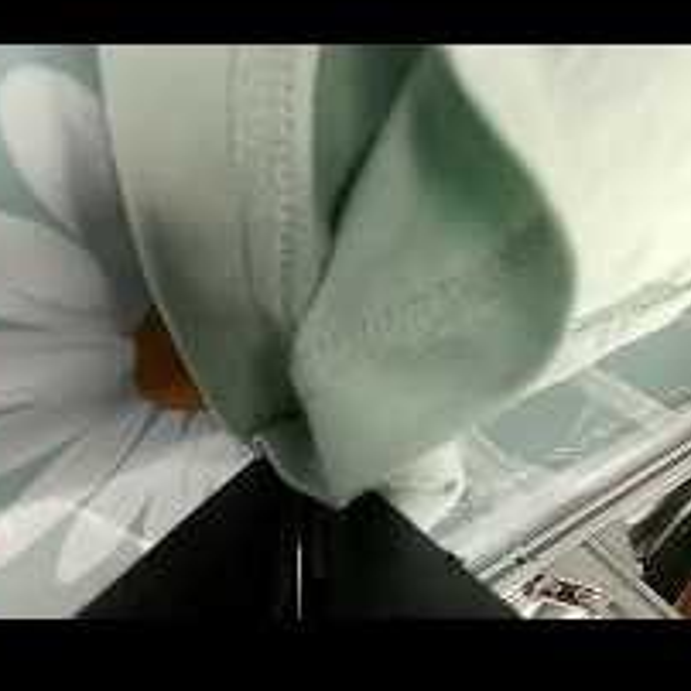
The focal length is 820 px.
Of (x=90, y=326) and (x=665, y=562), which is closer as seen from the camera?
(x=90, y=326)

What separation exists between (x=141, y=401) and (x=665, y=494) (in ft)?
1.594

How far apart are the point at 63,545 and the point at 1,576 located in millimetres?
12

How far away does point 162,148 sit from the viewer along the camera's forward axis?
10.4cm

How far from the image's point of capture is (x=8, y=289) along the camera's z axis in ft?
0.354

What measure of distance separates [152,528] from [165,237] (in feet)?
0.245

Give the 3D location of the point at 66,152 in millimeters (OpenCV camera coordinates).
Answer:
(-35, -24, 101)

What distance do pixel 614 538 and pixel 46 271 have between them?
1.288ft

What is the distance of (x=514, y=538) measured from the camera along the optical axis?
1.260 ft

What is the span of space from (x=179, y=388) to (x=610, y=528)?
36.4 cm

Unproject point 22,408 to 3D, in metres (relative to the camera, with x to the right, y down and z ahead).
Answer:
(-0.049, 0.010, 0.123)

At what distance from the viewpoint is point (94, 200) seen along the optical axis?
106 millimetres

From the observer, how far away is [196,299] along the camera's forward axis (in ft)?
0.398

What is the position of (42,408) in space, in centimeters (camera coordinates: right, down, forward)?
(-4.6, 1.0, 12.3)

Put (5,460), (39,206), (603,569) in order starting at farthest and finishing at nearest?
(603,569) → (5,460) → (39,206)

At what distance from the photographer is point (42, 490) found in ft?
0.451

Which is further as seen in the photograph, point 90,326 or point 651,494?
point 651,494

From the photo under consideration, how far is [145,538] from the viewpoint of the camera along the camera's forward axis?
0.164 metres

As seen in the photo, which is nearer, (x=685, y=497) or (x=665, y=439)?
(x=665, y=439)

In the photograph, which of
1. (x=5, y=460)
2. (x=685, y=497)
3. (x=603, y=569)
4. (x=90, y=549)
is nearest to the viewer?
(x=5, y=460)

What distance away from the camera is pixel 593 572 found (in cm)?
41.4

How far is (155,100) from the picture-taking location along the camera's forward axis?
10.0 cm
